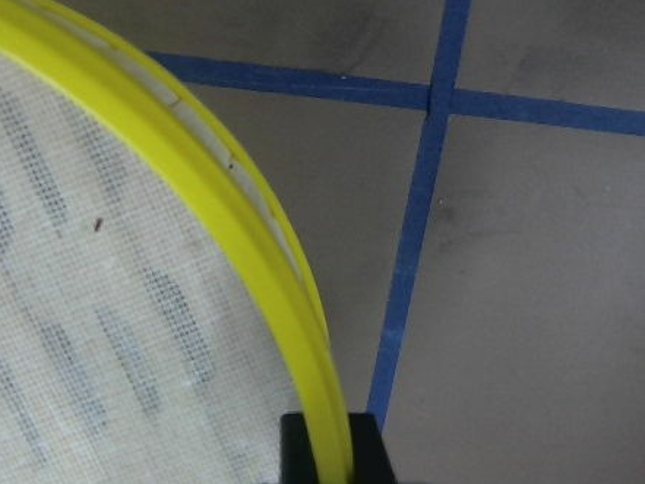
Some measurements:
Prompt: I'd like the distance from the camera to point (x=82, y=51). Report lengths in centimeters.
Response: 10.4 cm

Prompt: Which sits further from the lens, point (x=54, y=467) or point (x=549, y=436)?
Response: point (x=549, y=436)

Prompt: Which sits in front relative to the camera, point (x=193, y=468) or point (x=354, y=101)?
Response: point (x=193, y=468)

